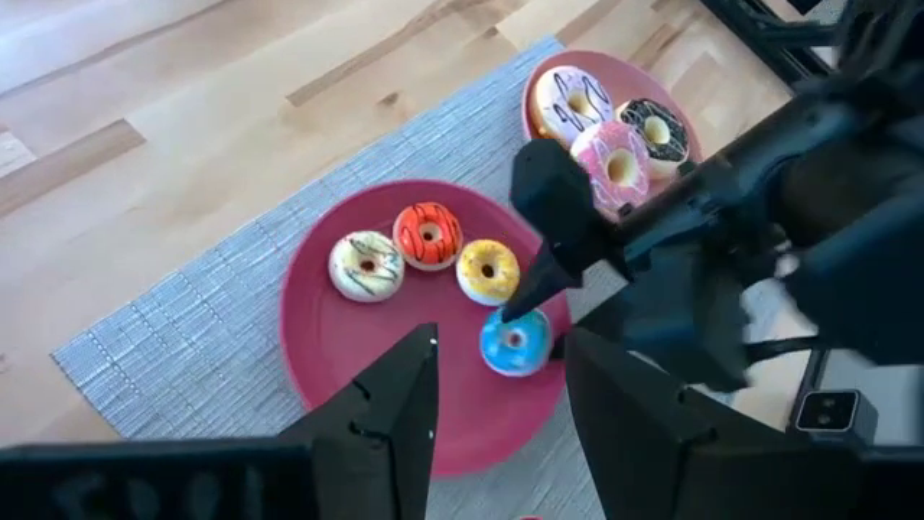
In this view, are the fingertips located to the left of the tiny red donut at (428, 230)? Yes or no? no
Does a 0.12 m forward stroke of the gripper carry the fingertips past the tiny red donut at (428, 230)? Yes or no? no
Is the yellow donut at (485, 266) within reach for the gripper fingertips if they can only go 0.11 m in a straight line? Yes or no? no
